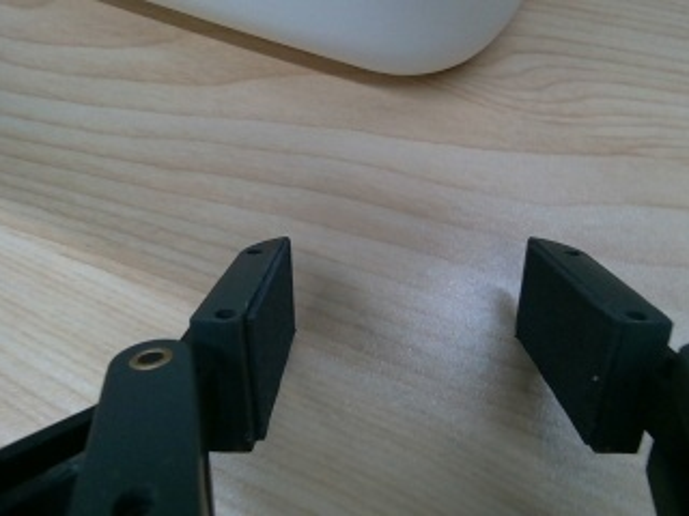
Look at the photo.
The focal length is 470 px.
Input: please estimate depth for the white tub located at x=367, y=26
In inches, please. Number only.
Output: 5
Input: Tell me how far it is between the surface at x=395, y=465 and the surface at x=640, y=166. In inches, please. Number only.
Output: 4
Input: How much distance separates the camera from the surface at x=261, y=99? In inches, please. Number only.
Output: 6
Input: How much more remote from the camera is the surface at x=524, y=22 than the surface at x=640, y=166? In inches, please. Number only.
Output: 1
Input: From this vantage point, how far off is the surface at x=33, y=370? In inches, please. Number only.
Output: 4
Input: Which lies at a shorter distance from the camera: the surface at x=405, y=121 or the surface at x=395, y=465?
Output: surface at x=395, y=465
Input: How far does the camera sit from the surface at x=162, y=209? In inches, please. Number only.
Output: 5
